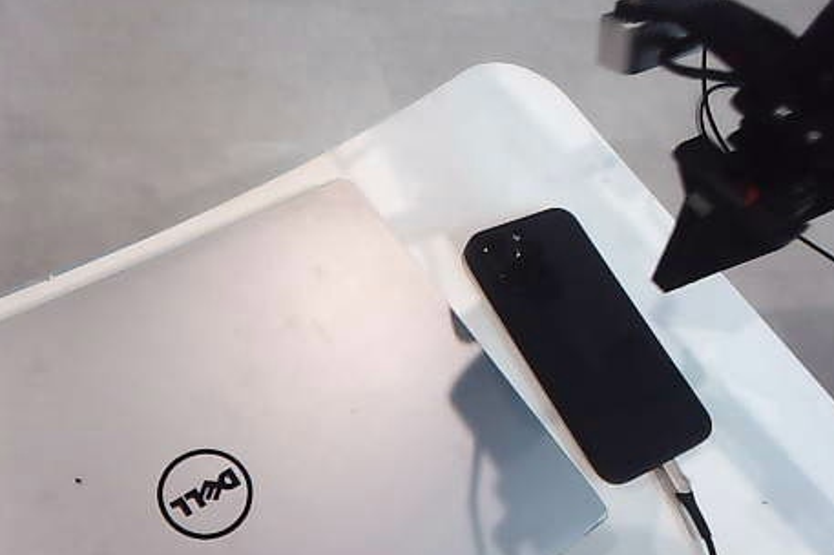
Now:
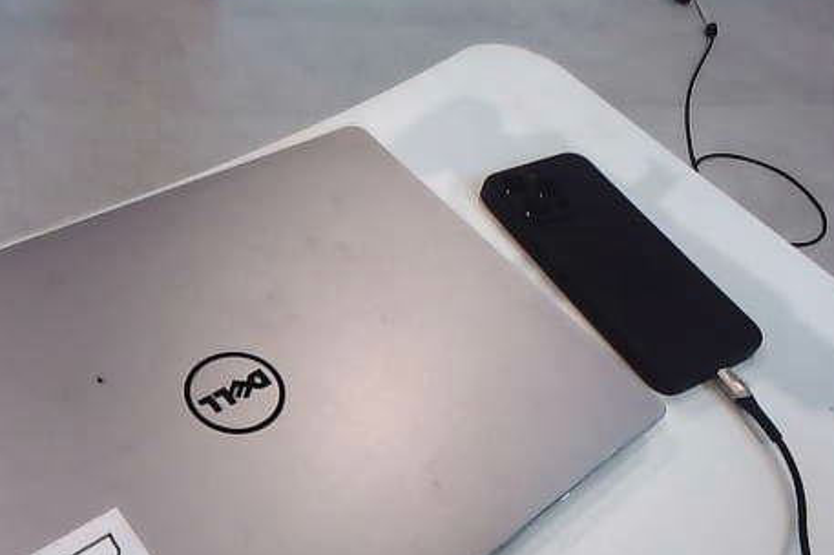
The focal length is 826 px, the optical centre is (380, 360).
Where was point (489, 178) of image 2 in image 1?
[475, 236]
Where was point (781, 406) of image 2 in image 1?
[718, 497]
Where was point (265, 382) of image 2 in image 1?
[235, 482]
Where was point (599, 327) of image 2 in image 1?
[559, 409]
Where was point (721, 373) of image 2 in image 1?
[666, 466]
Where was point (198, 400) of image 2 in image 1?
[169, 503]
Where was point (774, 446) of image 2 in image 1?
[703, 543]
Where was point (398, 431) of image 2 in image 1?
[355, 536]
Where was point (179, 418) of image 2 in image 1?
[151, 523]
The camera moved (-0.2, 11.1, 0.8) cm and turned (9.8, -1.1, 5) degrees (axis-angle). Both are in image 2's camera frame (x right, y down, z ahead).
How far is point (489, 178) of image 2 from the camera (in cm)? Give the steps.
Match in image 1: (475, 236)
Lens distortion: small
Corrected for the turn = (475, 236) rotated by (-9.8, 1.1, -5) degrees = (485, 370)
Shift in y = 370 − 178 = 192 px
Pixels from centre = 370 − 360 = 10 px
Depth = (focal length × move down − pixels from centre × move ahead) / shift = (826 × 11.1 − 10 × 0.8) / 192 = (9168.6 − 8) / 192 = 9160.6 / 192 = 47.7 cm
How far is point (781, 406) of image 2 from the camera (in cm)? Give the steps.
Match in image 1: (718, 497)
Lens distortion: small
Corrected for the turn = (718, 497) rotated by (-9.8, 1.1, -5) degrees = (769, 617)
Shift in y = 617 − 406 = 211 px
Pixels from centre = 617 − 360 = 257 px
Depth = (focal length × move down − pixels from centre × move ahead) / shift = (826 × 11.1 − 257 × 0.8) / 211 = (9168.6 − 205.6) / 211 = 8963 / 211 = 42.5 cm
